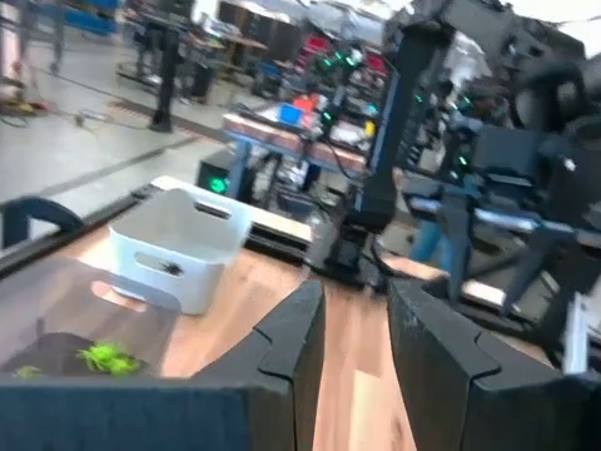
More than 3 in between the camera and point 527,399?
nope

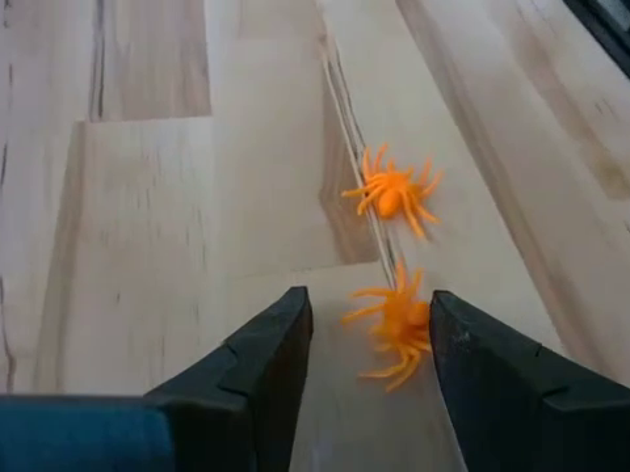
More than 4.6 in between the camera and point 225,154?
yep

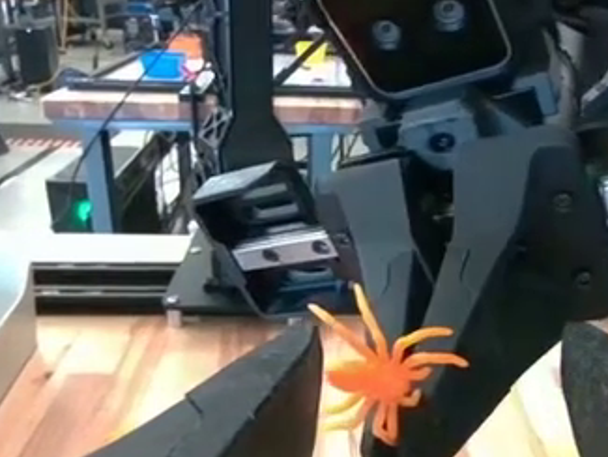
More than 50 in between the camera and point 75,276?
nope

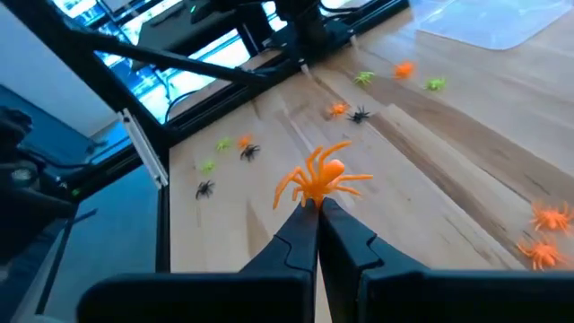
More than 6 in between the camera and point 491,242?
yep

